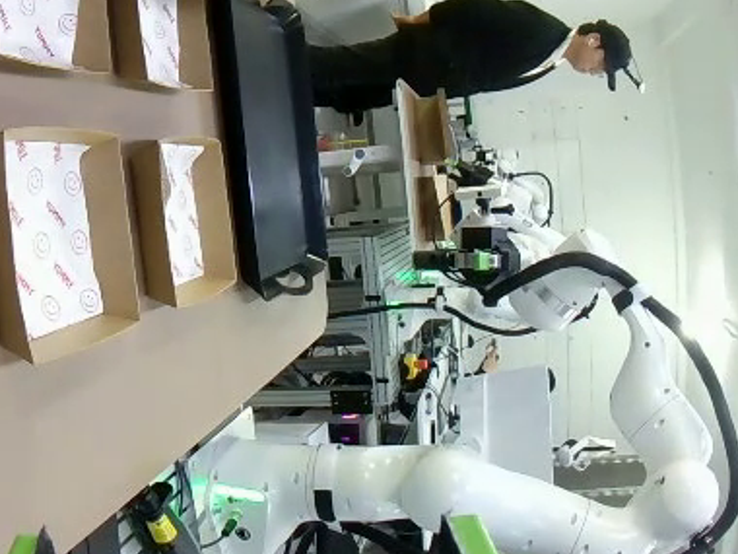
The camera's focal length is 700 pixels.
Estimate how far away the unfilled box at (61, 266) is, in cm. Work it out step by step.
Real size ≈ 15.4 cm
Opposite edges: (45, 129), (72, 353)
Size in pixels = √((72 - 45)² + (353 - 129)²) = 226 px
Distance = focal length × real size / size in pixels = 700 × 15.4 / 226 = 47.7 cm
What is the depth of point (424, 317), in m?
2.90
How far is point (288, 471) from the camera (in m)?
1.00
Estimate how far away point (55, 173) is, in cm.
47.9
